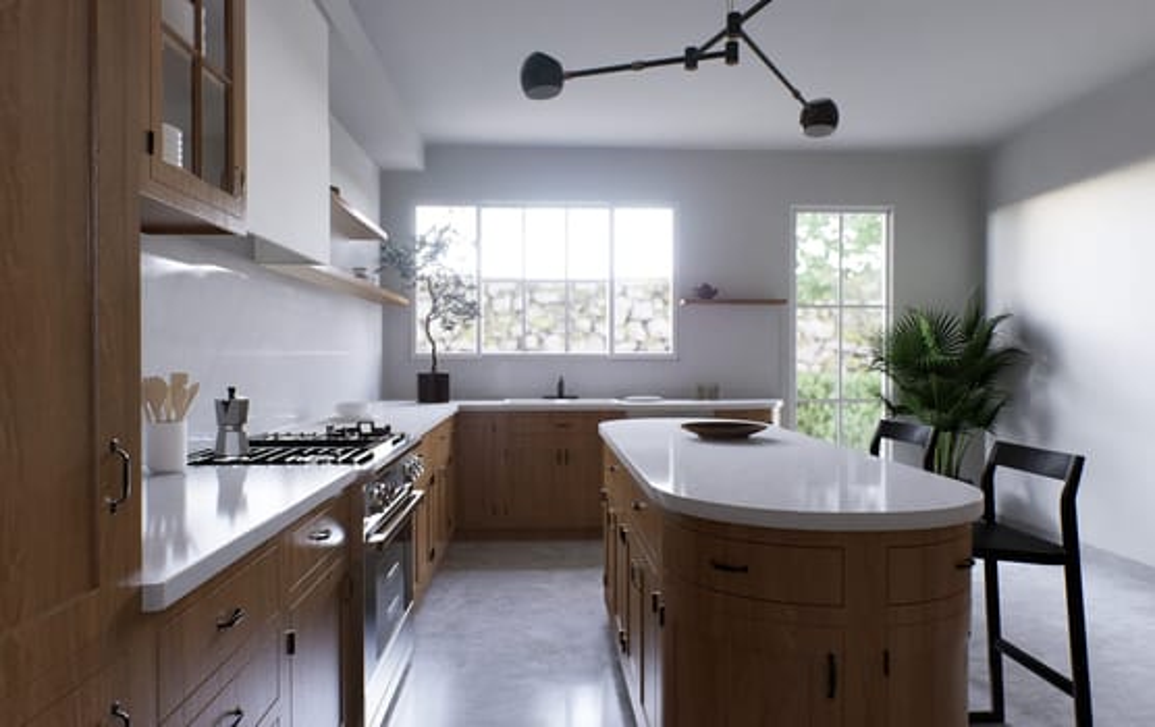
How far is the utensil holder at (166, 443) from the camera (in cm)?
186.6
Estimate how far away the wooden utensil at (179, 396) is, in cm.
191.1
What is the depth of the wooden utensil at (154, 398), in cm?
187.5
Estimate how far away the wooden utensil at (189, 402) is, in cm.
193.1
